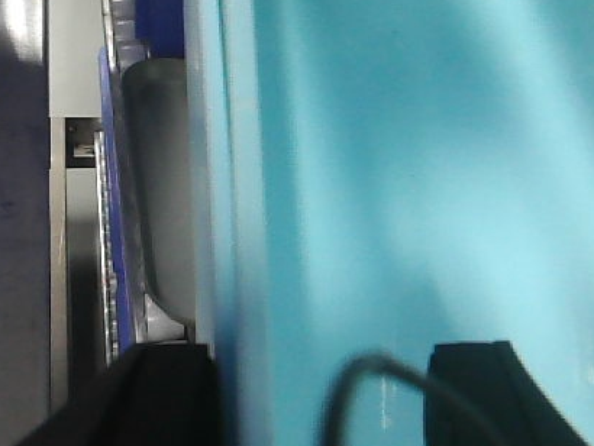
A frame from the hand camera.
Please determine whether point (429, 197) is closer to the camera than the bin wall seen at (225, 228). no
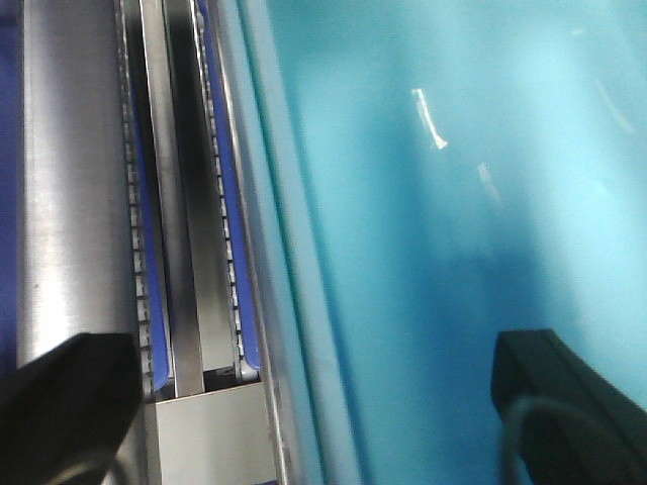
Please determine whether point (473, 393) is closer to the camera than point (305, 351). no
